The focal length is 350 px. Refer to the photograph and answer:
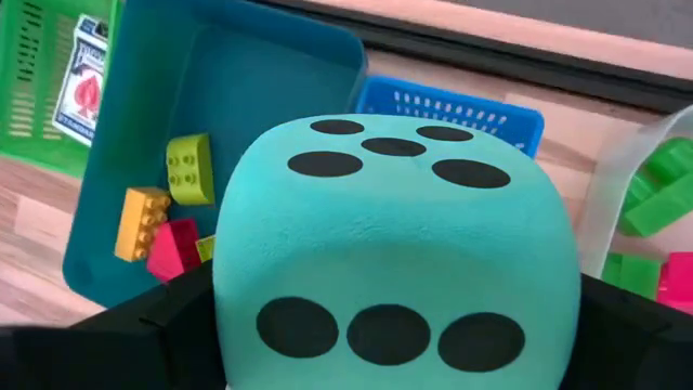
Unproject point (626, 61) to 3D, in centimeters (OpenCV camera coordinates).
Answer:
(18.7, -9.0, 23.3)

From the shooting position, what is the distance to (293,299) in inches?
2.49

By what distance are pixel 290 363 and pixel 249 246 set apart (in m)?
0.024

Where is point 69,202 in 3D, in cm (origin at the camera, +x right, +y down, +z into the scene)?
(-28.9, 0.6, 36.4)

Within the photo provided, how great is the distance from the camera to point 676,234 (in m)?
0.231

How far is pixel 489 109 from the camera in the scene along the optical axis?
216mm

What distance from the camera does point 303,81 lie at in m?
0.294

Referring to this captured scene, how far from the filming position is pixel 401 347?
0.064 meters

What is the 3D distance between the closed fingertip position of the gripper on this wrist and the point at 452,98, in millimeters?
146

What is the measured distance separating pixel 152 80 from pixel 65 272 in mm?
172

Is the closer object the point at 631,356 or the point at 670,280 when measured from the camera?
the point at 631,356

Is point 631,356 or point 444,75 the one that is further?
point 444,75

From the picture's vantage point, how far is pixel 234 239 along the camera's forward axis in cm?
6.7

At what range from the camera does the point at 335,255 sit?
6.1cm

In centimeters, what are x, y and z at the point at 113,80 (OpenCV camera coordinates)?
(-18.0, -8.9, 26.9)

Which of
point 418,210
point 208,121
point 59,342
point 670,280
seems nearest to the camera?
point 59,342

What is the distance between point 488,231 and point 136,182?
0.335 m

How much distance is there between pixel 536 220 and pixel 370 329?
0.036 metres

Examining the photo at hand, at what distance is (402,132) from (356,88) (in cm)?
13.7

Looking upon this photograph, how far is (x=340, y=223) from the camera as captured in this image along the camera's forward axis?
61mm

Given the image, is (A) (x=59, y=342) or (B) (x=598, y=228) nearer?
(A) (x=59, y=342)

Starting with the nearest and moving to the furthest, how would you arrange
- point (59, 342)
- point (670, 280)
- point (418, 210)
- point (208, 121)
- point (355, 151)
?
point (59, 342) < point (418, 210) < point (355, 151) < point (670, 280) < point (208, 121)

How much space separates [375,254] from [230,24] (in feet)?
0.969

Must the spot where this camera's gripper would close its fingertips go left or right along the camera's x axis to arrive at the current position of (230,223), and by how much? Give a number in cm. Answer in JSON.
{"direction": "left", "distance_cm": 3.3}

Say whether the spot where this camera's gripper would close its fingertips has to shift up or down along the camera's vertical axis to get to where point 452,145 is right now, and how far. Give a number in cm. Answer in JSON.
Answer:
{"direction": "up", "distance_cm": 3.1}

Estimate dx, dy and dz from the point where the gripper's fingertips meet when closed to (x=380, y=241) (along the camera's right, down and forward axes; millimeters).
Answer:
(-5, -11, -49)

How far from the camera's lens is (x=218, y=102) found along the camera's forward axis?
1.032 feet
